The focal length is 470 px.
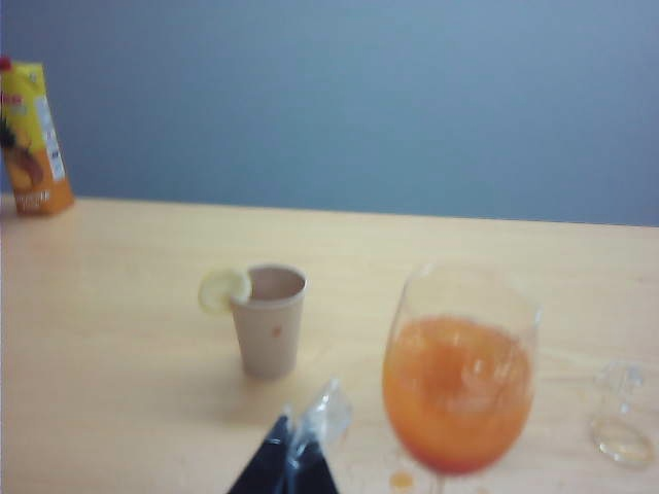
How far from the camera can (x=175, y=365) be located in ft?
1.544

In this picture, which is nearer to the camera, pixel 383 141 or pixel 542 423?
pixel 542 423

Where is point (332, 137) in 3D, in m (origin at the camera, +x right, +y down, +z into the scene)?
(-0.012, -0.210, 0.882)

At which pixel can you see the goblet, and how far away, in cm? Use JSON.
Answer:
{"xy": [460, 376], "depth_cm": 22.7}

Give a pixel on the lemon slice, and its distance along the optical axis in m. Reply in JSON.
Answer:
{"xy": [223, 291], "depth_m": 0.415}

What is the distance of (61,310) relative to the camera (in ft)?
1.807

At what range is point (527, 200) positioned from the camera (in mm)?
903

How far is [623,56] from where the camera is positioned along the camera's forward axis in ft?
2.533

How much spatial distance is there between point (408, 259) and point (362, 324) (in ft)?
0.583

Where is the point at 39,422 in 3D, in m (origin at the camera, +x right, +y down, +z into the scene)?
(-0.258, 0.151, 0.405)

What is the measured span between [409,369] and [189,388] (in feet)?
0.934

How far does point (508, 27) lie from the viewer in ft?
2.559

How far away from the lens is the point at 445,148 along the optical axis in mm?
869

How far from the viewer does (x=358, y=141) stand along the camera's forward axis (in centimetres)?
88.0

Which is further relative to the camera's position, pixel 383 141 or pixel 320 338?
pixel 383 141

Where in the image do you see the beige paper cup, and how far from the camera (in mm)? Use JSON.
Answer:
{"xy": [270, 320], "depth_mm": 416}

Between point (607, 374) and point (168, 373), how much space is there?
17.26 inches

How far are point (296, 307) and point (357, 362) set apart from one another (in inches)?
4.09

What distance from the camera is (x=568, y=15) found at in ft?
2.513

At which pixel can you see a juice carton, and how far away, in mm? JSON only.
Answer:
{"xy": [33, 139], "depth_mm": 736}

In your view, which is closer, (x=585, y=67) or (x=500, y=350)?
(x=500, y=350)
